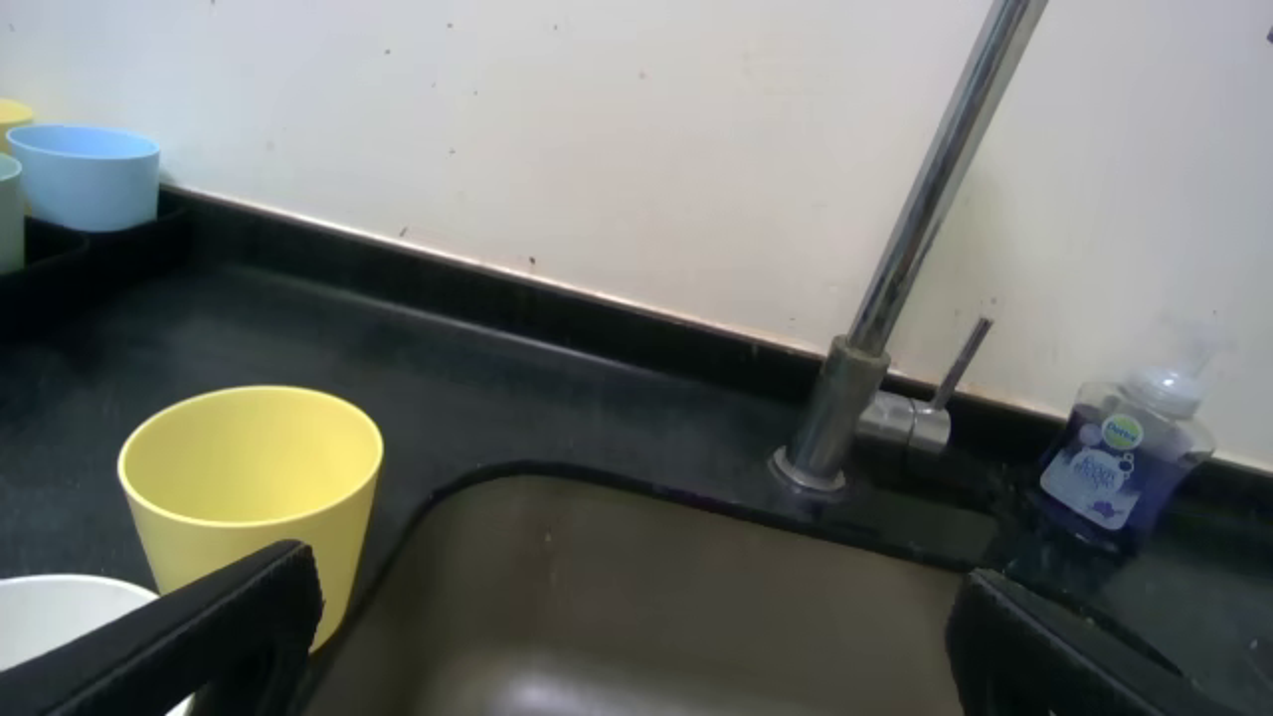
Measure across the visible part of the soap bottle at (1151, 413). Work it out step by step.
Actual size ≈ 14.7 cm
Opposite edges: (1063, 528), (1204, 345)
Size in pixels = √((1204 − 1063)² + (528 − 345)²) = 231 px
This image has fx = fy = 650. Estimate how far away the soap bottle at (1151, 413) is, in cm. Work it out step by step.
Depth = focal length × actual size / size in pixels = 650 × 14.7 / 231 = 41.4 cm
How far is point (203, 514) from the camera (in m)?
0.25
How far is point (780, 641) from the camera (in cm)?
30.8
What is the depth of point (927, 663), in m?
0.32
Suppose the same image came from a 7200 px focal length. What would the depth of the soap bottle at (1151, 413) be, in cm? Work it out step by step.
Depth = focal length × actual size / size in pixels = 7200 × 14.7 / 231 = 458.2 cm
